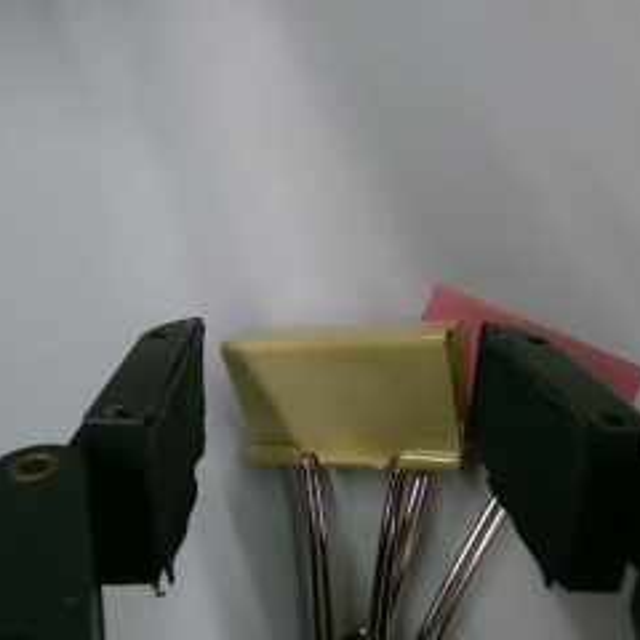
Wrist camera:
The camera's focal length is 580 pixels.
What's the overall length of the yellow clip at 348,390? Estimated 1.4 inches.
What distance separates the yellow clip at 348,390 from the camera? It's about 3.4 inches away.
